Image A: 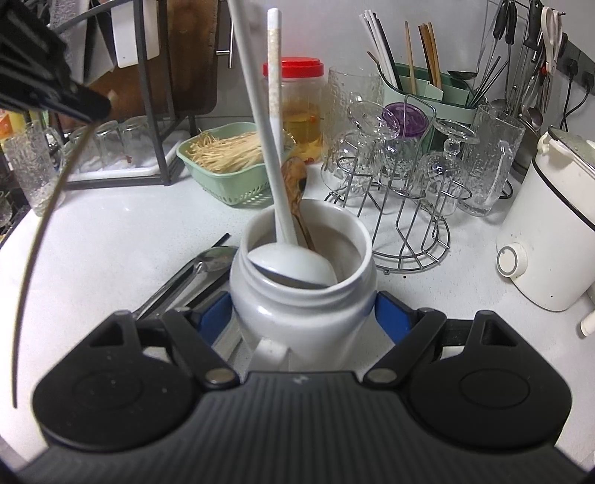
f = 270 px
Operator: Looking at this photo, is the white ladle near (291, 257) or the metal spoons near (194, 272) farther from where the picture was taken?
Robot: The metal spoons, it's more distant.
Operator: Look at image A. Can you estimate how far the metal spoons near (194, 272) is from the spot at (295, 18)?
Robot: 41.3 cm
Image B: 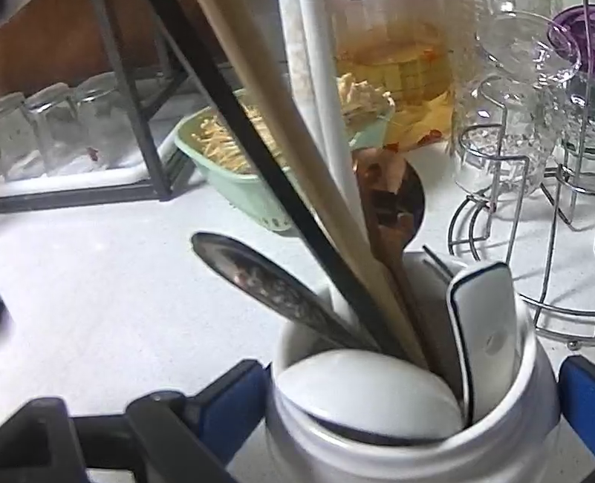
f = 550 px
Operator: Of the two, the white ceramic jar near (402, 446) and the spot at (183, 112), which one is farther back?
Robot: Farther: the spot at (183, 112)
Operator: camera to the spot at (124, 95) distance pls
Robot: The depth is 39.8 cm.
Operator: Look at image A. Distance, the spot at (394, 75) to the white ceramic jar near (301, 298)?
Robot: roughly 35.8 cm
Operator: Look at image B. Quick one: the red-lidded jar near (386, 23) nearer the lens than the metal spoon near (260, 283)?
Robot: nope
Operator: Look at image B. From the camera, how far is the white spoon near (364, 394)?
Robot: Its depth is about 10.7 cm.
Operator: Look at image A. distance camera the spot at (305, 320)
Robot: Roughly 10.0 cm from the viewpoint.
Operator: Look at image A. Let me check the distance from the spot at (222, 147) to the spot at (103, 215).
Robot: Looks like 20.9 cm.
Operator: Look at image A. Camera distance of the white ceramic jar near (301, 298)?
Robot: Depth: 9.8 cm.
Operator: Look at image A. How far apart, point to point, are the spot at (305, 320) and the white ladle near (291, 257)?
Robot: Just about 2.6 cm.
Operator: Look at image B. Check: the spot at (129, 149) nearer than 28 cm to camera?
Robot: nope
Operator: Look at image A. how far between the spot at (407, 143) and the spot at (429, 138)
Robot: Somewhere around 3.4 cm.
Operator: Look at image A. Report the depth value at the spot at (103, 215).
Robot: About 33.2 cm from the camera.
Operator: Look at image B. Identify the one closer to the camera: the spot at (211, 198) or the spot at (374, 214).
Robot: Going with the spot at (374, 214).
